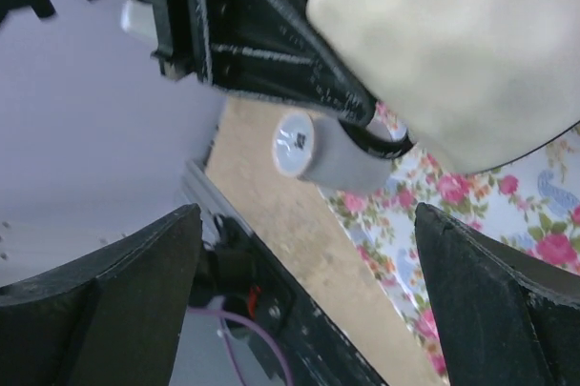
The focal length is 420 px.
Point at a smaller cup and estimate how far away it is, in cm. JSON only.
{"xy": [318, 156], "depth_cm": 37.7}
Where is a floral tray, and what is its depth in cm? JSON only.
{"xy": [568, 204], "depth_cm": 28.9}
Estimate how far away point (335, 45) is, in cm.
14.8
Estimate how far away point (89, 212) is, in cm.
72.3
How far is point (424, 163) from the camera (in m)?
0.384
